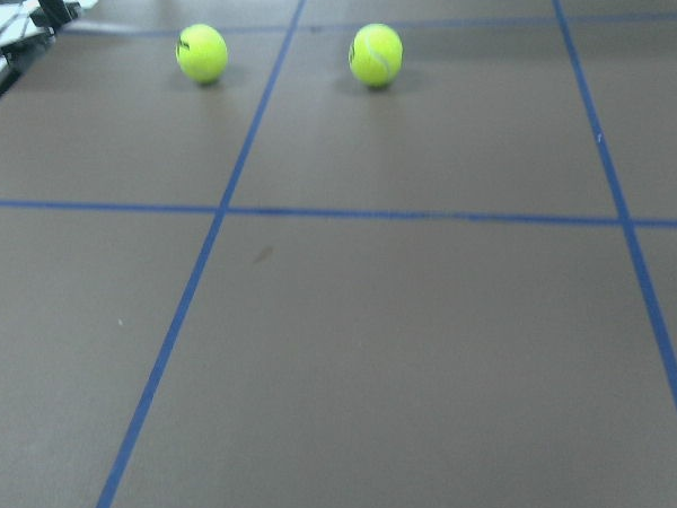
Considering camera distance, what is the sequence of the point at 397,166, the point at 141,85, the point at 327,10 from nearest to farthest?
1. the point at 397,166
2. the point at 141,85
3. the point at 327,10

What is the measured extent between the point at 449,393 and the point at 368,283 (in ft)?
0.41

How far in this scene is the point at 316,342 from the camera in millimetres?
436

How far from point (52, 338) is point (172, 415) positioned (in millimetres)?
148

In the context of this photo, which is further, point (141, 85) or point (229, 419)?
point (141, 85)

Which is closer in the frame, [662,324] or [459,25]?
[662,324]

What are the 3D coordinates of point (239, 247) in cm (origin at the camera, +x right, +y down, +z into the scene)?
(-9.8, -0.6, 51.9)

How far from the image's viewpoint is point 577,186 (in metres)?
0.54

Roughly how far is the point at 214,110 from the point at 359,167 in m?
0.24

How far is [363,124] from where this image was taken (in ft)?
2.12

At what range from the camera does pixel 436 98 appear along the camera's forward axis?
0.67 m

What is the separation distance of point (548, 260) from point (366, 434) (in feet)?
0.76

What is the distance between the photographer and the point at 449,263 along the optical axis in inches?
19.01

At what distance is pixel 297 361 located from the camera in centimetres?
42.5

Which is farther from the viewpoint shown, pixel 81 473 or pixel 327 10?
pixel 327 10

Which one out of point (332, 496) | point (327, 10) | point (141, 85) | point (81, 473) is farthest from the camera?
point (327, 10)

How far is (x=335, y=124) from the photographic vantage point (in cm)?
65.1

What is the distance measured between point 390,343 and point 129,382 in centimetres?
21.5

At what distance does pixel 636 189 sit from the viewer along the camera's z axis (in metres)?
0.53

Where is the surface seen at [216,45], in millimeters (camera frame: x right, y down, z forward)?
(-165, -281, 706)

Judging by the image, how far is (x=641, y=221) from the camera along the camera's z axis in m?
0.50

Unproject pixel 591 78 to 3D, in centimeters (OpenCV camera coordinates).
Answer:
(32.4, -22.5, 67.2)

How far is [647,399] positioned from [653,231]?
7.07 inches
